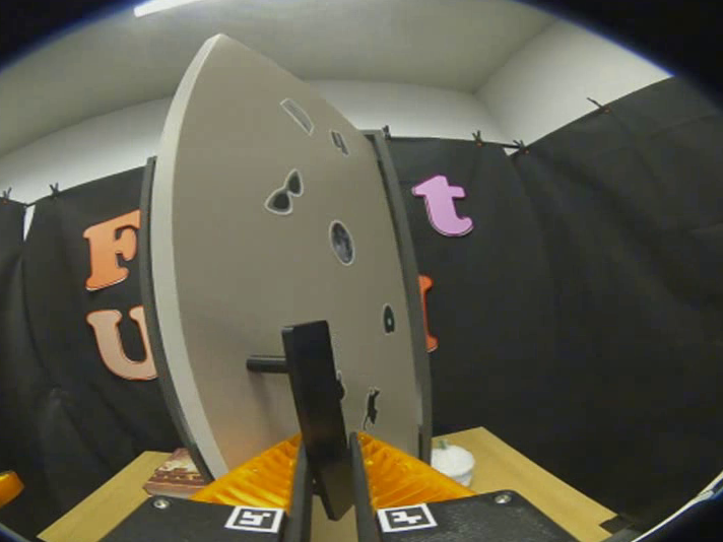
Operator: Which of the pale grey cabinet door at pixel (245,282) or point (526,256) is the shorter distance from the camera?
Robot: The pale grey cabinet door at pixel (245,282).
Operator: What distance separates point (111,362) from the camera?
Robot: Roughly 71.0 centimeters.
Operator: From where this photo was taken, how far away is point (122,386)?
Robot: Roughly 71.7 centimeters.
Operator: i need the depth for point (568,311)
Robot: Roughly 103.4 centimeters.
